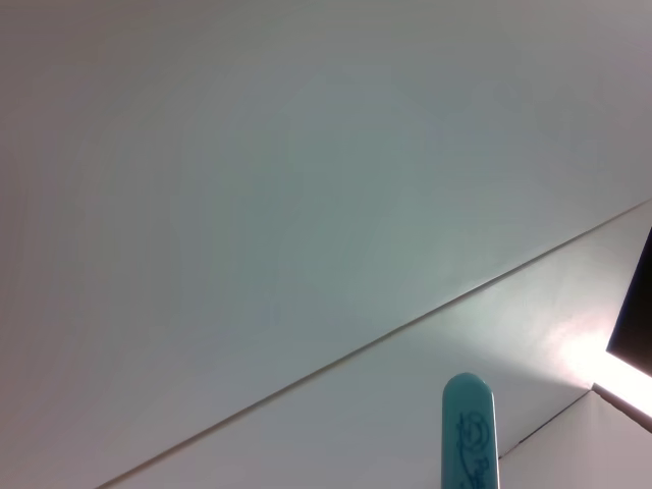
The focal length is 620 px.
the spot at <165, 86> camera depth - 36.5 cm
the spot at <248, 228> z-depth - 44.5 cm
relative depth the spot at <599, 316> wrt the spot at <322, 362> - 36.8 cm
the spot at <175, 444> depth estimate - 50.4 cm
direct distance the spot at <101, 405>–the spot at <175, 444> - 8.7 cm
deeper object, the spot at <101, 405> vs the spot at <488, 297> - The spot at <488, 297>
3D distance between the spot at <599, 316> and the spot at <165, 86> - 79.0 cm
